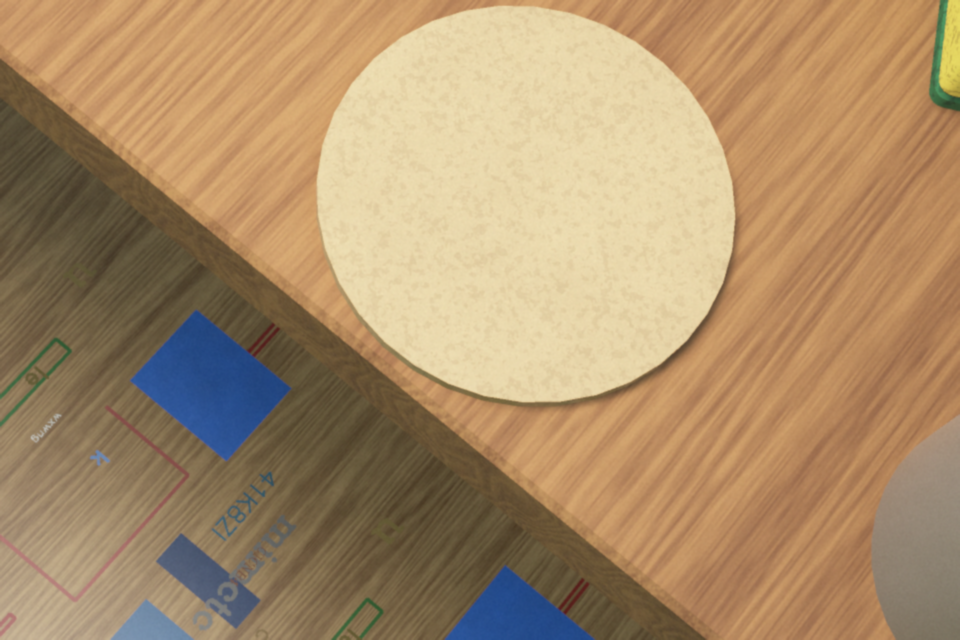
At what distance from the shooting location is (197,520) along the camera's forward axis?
3.799ft

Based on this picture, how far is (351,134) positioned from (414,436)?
71 mm

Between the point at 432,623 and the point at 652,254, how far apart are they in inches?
28.57

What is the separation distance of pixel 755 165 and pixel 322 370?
2.423 feet

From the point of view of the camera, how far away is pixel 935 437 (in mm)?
441

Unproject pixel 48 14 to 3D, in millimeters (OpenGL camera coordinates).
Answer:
(-98, 69, -463)

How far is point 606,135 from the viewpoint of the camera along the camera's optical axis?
469 millimetres

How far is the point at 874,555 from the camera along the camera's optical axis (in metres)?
0.450

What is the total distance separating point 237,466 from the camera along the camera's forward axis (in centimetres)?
117.1

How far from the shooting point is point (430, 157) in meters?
0.461

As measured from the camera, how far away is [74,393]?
117.0 cm

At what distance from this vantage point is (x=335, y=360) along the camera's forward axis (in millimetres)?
467

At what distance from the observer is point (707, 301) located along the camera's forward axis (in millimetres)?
460

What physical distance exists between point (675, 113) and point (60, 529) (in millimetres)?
747

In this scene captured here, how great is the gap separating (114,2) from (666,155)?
0.431 feet

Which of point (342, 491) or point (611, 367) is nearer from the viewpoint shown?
point (611, 367)

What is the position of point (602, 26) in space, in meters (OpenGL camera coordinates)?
(0.029, 0.069, -0.478)

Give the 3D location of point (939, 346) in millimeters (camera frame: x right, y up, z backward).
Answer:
(106, -6, -470)

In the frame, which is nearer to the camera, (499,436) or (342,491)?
(499,436)

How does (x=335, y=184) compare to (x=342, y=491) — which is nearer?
(x=335, y=184)

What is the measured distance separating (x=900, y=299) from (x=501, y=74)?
0.106 meters
